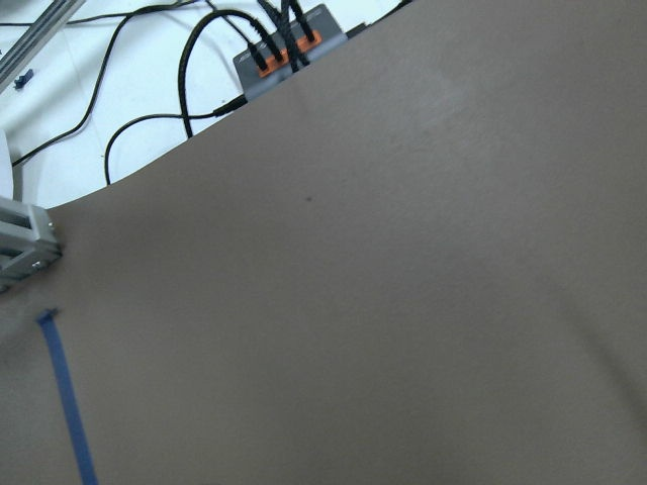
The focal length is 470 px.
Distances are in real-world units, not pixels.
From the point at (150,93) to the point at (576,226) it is 39.1 cm.
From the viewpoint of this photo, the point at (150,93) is 45.1 cm away.
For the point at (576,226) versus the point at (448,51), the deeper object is the point at (448,51).
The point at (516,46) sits 26.1 cm from the camera.
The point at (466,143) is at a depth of 25.6 cm.
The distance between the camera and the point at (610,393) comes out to 21.3 cm.
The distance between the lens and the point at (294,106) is 28.8 cm.
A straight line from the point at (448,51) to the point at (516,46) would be 3.7 cm long.
